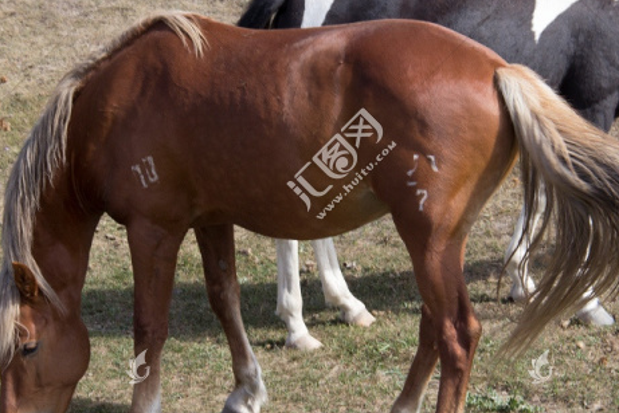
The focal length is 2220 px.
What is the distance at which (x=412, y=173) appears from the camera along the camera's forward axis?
1052 centimetres

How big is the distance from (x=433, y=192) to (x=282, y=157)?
2.97 ft

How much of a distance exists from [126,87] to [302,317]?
4.20 m

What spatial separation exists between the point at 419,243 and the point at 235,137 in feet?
3.86

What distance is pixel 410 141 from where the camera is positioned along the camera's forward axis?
10561mm

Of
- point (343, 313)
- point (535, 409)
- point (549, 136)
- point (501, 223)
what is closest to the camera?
point (549, 136)

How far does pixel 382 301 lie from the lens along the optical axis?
1629cm

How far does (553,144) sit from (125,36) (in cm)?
263

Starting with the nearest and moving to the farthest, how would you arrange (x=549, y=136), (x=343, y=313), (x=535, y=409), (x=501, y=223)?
(x=549, y=136) → (x=535, y=409) → (x=343, y=313) → (x=501, y=223)

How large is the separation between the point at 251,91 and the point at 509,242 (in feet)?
20.4

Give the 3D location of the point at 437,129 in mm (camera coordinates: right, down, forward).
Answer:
(605, -366, 10519)

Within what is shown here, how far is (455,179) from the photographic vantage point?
10.5 metres

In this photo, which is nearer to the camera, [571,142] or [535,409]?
[571,142]

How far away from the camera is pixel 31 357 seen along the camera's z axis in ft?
37.2

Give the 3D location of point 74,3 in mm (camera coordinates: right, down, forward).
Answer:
(-2867, -2482, 27079)

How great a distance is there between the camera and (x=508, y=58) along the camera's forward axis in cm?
1512

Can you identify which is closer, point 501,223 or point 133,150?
point 133,150

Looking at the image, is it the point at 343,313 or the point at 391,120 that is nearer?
the point at 391,120

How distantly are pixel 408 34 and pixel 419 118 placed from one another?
69 cm

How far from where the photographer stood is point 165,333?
11746 mm

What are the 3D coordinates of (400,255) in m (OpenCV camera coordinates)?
(0.73, 0.39, 17.74)

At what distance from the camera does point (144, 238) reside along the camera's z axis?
11.4 metres

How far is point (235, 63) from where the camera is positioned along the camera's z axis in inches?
447
